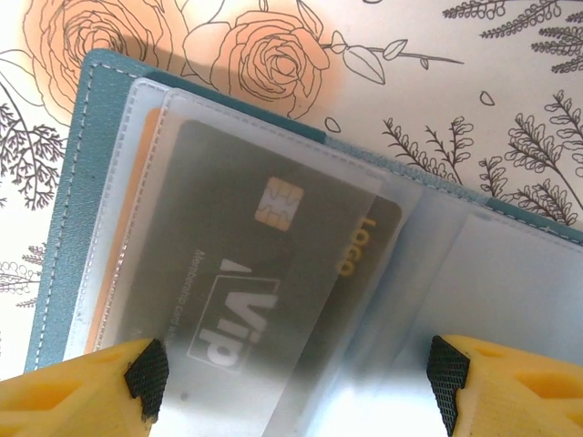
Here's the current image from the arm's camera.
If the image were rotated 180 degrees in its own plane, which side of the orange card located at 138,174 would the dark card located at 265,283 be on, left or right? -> Left
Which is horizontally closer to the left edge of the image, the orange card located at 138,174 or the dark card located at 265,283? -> The orange card
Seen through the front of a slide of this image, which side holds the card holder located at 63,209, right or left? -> Left
